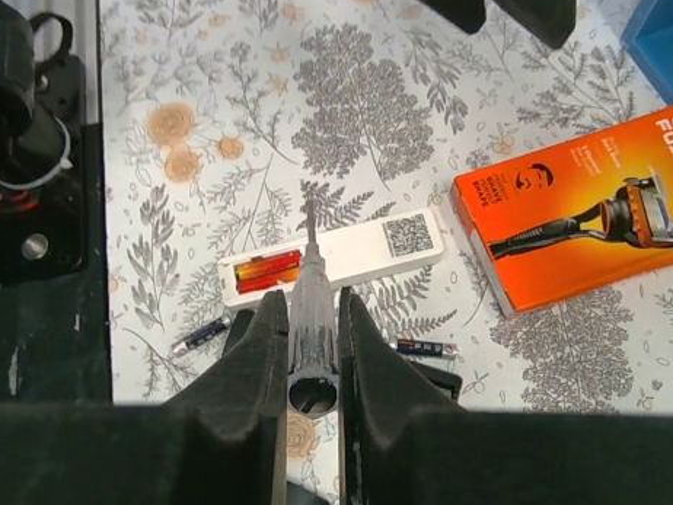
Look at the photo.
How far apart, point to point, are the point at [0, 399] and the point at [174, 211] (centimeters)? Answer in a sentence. Taking depth into account, the point at [0, 399] and the point at [174, 211] are 17.2 cm apart.
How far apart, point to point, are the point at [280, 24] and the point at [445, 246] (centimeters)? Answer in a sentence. Taking depth into account, the point at [280, 24] and the point at [445, 246] are 23.9 cm apart.
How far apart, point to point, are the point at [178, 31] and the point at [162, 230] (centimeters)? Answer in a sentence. Taking depth into account, the point at [178, 31] and the point at [162, 230] are 18.7 cm apart.
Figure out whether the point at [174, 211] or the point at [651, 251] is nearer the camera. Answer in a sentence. Looking at the point at [651, 251] and the point at [174, 211], the camera sits closer to the point at [651, 251].
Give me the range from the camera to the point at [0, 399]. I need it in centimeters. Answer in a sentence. The depth of the point at [0, 399] is 38.0 cm.
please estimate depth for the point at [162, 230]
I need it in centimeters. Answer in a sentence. From where the picture was taken, the point at [162, 230] is about 41.5 cm away.
